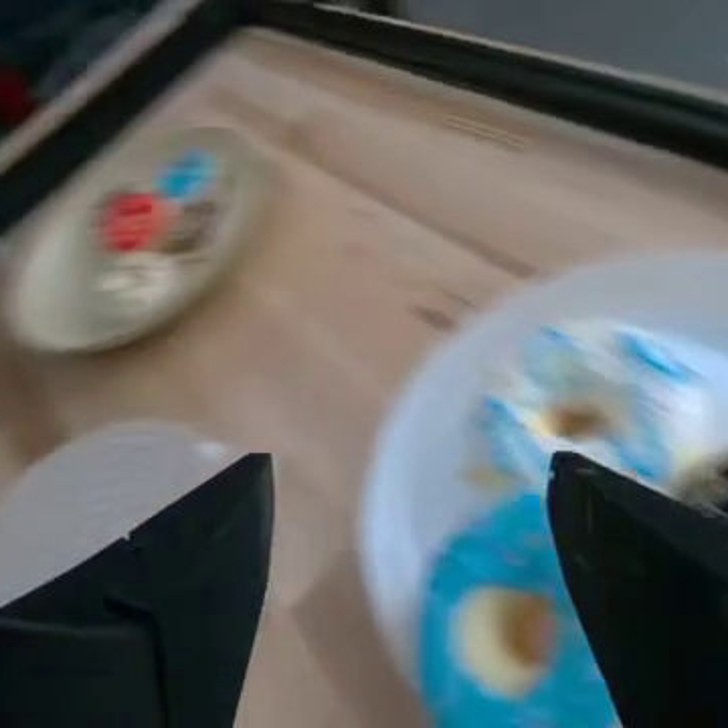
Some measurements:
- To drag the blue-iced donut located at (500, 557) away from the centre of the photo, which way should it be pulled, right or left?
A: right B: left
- A: right
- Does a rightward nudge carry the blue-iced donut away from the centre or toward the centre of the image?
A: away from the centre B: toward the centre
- A: away from the centre
